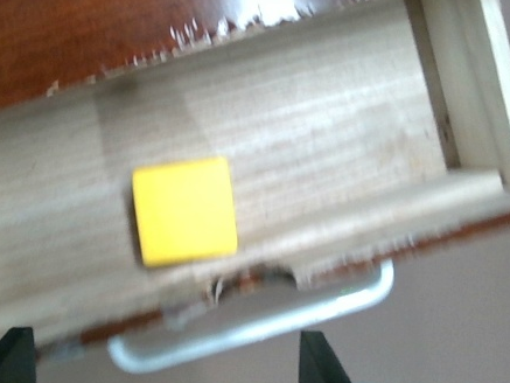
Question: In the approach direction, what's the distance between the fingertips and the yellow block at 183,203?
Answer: approx. 6.9 centimetres

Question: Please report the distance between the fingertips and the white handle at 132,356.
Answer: approx. 9.1 centimetres

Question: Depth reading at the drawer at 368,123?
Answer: approx. 27.5 centimetres

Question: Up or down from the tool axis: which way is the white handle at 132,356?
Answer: down

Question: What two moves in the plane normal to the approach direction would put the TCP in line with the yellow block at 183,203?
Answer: right by 0.3 centimetres, up by 3.9 centimetres

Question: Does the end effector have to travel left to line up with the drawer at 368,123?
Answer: no

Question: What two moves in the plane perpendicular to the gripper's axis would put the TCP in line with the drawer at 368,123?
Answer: right by 11.4 centimetres, up by 7.9 centimetres

